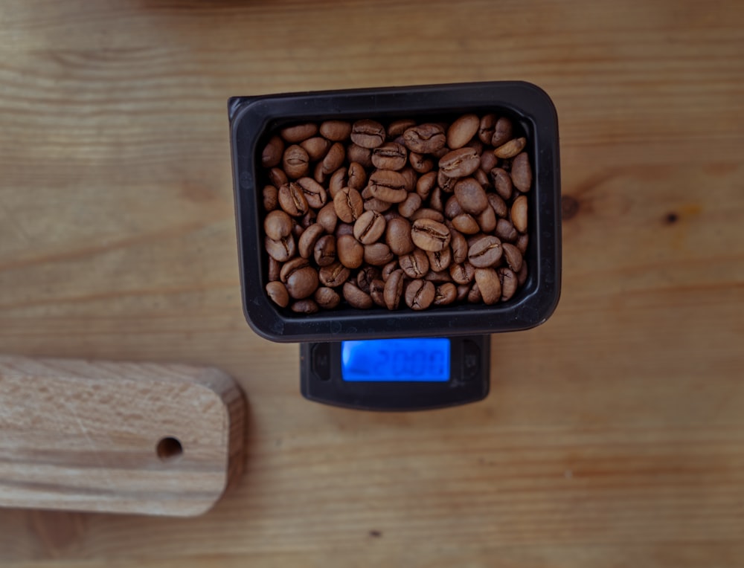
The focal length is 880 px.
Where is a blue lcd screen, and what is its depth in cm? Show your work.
Location: (396, 360)
Edges: (341, 360), (449, 359)
Apparent size = √((449 - 341)² + (360 - 359)²) = 108 px
Physical size ≈ 3.8 cm
Depth = focal length · physical size / apparent size = 880 · 3.8 / 108 = 31.0 cm
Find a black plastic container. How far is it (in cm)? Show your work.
Location: (387, 108)
Edges: (237, 209), (559, 204)
Apparent size = √((559 - 237)² + (209 - 204)²) = 322 px
Physical size ≈ 8.9 cm
Depth = focal length · physical size / apparent size = 880 · 8.9 / 322 = 24.3 cm
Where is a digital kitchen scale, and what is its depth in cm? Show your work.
Location: (396, 372)
Edges: (300, 375), (489, 369)
Apparent size = √((489 - 300)² + (375 - 369)²) = 189 px
Physical size ≈ 6.6 cm
Depth = focal length · physical size / apparent size = 880 · 6.6 / 189 = 30.7 cm
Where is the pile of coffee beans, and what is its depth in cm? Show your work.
Location: (396, 212)
Edges: (265, 221), (526, 203)
Apparent size = √((526 - 265)² + (221 - 203)²) = 262 px
Physical size ≈ 7.4 cm
Depth = focal length · physical size / apparent size = 880 · 7.4 / 262 = 24.9 cm
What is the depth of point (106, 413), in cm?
31.3
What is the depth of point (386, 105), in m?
0.243
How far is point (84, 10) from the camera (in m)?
0.317
